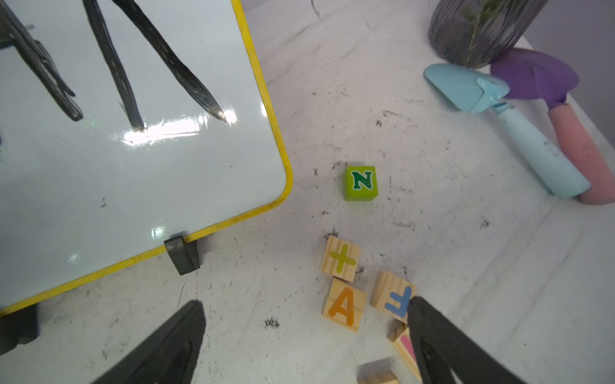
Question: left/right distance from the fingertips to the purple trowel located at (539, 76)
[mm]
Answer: right: 273

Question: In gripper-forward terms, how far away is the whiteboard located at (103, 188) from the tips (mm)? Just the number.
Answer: 75

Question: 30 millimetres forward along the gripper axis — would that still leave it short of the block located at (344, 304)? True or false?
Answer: true

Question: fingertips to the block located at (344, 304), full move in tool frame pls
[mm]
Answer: right: 33, then down: 74, then forward: 57

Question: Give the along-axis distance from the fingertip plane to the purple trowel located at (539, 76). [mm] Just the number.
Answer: 218

